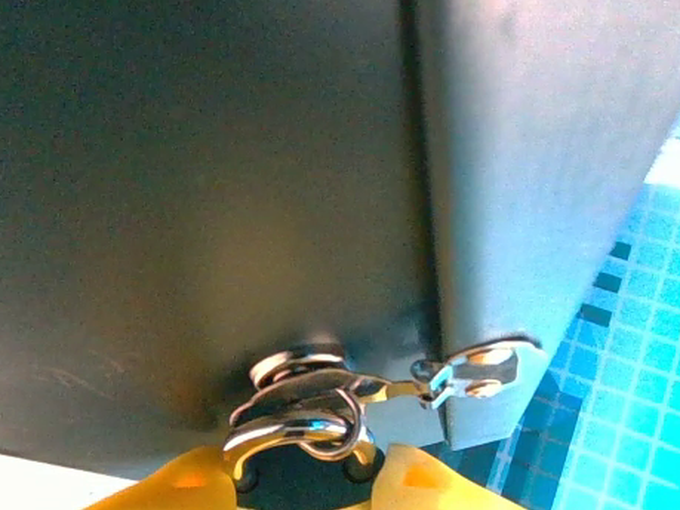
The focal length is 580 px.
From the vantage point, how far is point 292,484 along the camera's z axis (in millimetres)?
78

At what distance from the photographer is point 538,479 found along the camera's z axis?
63.6cm

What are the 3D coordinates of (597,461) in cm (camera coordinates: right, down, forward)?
(27.8, 22.4, 63.6)

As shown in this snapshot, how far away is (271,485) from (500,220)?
0.153 feet

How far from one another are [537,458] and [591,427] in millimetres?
69

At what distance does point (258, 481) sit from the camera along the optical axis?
8.0cm

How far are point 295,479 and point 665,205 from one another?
2.503 ft

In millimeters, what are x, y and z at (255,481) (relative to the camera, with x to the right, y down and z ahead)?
(-12, 32, 80)

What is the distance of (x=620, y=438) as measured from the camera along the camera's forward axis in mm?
642

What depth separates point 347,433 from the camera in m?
0.088

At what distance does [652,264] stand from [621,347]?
109mm

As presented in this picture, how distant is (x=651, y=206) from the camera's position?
0.725 meters

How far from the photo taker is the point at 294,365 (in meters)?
0.094

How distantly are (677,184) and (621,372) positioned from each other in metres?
0.243

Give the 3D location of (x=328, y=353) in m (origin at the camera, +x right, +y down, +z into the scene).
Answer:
(-0.002, 0.016, 0.095)

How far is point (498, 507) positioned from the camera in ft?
0.234

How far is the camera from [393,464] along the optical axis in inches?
3.23
